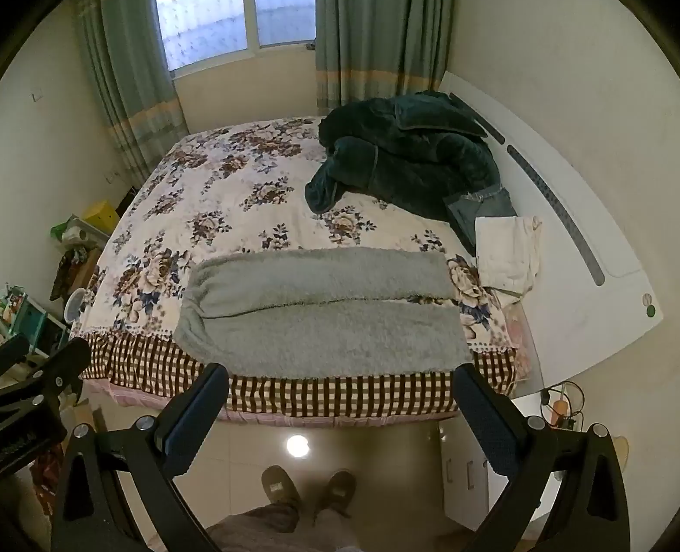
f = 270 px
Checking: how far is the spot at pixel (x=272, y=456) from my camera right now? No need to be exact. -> Looks like 94 cm.
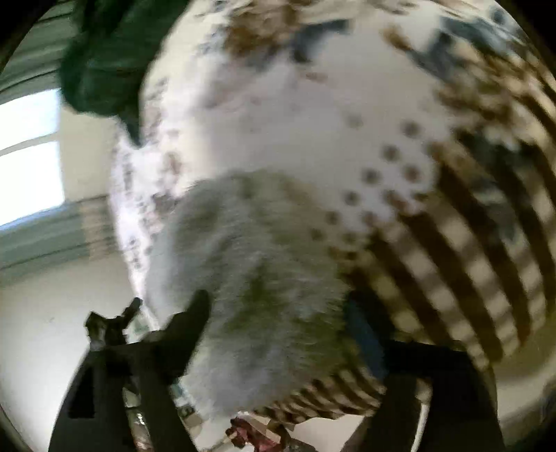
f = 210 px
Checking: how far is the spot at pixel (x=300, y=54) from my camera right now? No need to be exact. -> Looks like 15 cm.
